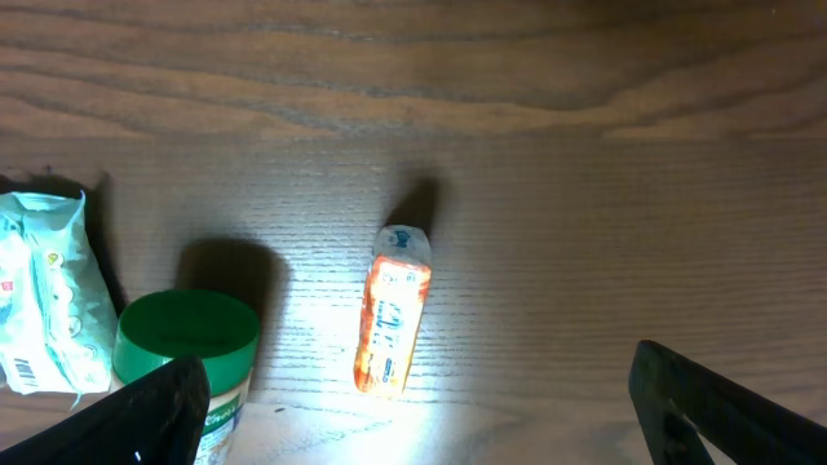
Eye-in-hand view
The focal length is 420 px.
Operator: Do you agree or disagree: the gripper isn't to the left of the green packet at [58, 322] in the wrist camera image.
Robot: agree
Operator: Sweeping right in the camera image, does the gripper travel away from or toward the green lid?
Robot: away from
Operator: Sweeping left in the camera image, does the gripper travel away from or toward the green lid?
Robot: toward
